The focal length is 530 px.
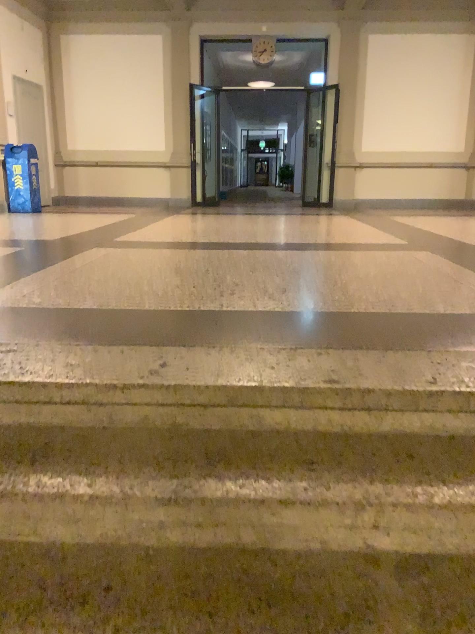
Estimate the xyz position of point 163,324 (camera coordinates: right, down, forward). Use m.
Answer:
(-0.30, 0.06, 2.16)

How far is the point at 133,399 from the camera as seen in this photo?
157 cm

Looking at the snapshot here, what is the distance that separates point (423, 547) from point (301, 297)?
147cm

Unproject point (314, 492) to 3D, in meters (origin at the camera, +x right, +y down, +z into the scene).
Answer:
(0.19, 0.45, 1.28)

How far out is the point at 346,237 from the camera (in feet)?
15.0

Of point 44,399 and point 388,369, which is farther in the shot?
point 388,369

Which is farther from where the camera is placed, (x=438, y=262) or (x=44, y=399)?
(x=438, y=262)

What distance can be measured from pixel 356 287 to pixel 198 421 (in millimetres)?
1536

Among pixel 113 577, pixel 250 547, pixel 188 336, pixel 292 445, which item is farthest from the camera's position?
pixel 188 336

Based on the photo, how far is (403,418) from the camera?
156cm

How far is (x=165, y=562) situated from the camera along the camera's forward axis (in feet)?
4.18

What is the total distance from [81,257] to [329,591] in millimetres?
3083

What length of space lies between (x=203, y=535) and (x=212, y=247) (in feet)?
9.63

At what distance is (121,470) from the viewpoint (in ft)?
4.59

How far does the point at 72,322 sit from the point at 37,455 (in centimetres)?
76

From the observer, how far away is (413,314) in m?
2.34

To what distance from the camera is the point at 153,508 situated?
1.29 m

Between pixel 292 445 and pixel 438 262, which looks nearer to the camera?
pixel 292 445

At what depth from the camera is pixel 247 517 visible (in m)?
1.32

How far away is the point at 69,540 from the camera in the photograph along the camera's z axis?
4.42 ft

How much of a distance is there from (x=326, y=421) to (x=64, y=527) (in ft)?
2.55

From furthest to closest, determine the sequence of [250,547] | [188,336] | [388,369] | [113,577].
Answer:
[188,336] → [388,369] → [250,547] → [113,577]

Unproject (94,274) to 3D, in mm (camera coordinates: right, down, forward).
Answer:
(-852, -210, 3143)
